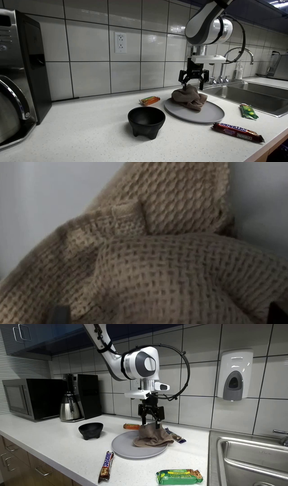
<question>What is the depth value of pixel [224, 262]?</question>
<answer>Close to 18.4 cm.</answer>
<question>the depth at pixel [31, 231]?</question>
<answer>About 22.1 cm.</answer>
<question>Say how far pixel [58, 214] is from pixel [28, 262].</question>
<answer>Around 3.7 cm.</answer>
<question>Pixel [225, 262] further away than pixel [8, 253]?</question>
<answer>no</answer>
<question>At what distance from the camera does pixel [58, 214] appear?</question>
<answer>About 22.1 cm.</answer>
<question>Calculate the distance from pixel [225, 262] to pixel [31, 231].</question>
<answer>Around 11.6 cm.</answer>
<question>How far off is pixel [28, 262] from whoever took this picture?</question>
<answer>It's roughly 20.1 cm from the lens.</answer>
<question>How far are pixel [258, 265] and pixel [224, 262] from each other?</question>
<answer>Approximately 1.7 cm.</answer>
